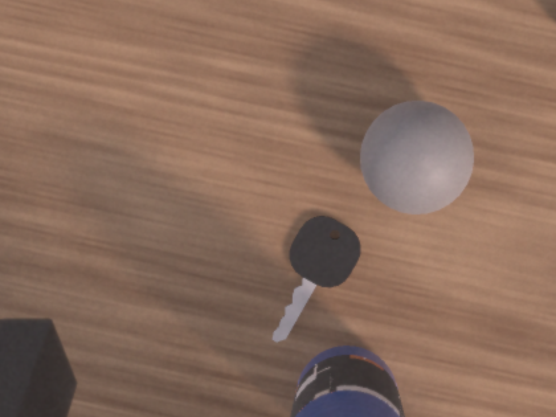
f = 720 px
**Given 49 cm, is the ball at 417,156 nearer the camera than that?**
yes

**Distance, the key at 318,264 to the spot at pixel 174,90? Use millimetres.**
90 mm

